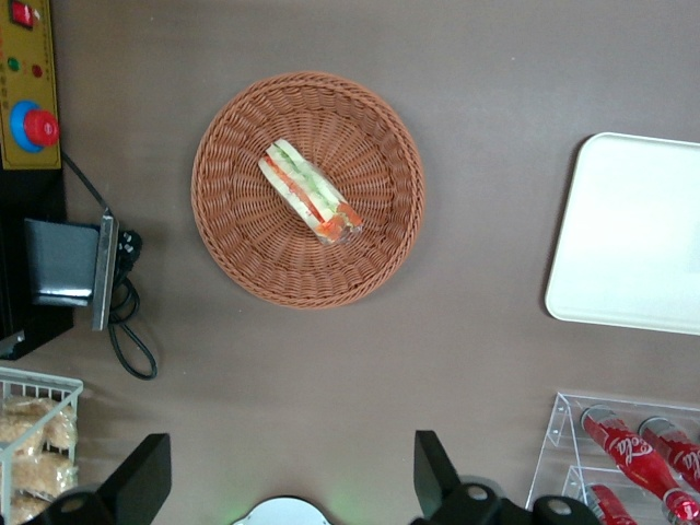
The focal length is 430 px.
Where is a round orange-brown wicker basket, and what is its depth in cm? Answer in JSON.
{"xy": [225, 235], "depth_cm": 56.4}
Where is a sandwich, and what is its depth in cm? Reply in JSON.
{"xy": [308, 196], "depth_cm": 47.9}
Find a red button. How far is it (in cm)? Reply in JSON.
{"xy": [42, 128], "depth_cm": 49.8}
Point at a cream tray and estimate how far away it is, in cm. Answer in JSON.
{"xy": [634, 242], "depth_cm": 59.7}
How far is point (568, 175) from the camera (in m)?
0.578
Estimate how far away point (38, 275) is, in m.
0.537
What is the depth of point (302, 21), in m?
0.533
